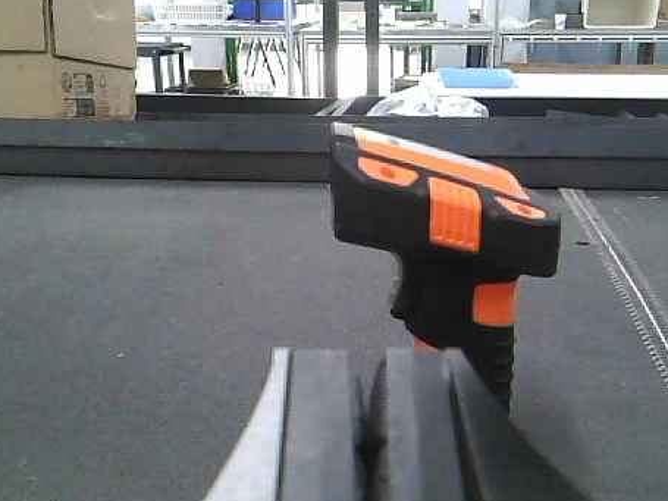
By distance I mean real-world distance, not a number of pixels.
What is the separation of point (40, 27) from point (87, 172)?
19.9cm

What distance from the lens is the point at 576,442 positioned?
406 millimetres

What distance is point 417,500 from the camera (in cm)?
8.6

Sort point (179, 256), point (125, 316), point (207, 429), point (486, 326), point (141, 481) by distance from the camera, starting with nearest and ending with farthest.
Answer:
point (486, 326) → point (141, 481) → point (207, 429) → point (125, 316) → point (179, 256)

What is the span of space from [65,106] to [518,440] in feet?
3.389

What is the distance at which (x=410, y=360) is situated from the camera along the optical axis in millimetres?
115

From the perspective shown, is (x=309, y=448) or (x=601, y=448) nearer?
(x=309, y=448)

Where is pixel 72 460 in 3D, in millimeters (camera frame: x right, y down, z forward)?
(-140, 112, 406)

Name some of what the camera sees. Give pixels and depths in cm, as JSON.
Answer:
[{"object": "grey felt table", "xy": [75, 347], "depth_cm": 52.9}]

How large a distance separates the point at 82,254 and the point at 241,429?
0.353m

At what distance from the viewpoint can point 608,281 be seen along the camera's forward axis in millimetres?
614

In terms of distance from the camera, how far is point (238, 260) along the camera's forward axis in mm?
683

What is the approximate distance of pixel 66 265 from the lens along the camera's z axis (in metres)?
0.686

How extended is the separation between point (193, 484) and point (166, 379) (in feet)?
0.366

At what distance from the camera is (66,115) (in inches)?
40.53

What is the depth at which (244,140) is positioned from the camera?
942 mm

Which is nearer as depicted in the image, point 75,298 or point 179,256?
point 75,298

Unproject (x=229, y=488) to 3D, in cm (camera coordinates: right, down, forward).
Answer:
(-1.2, 2.8, 8.9)
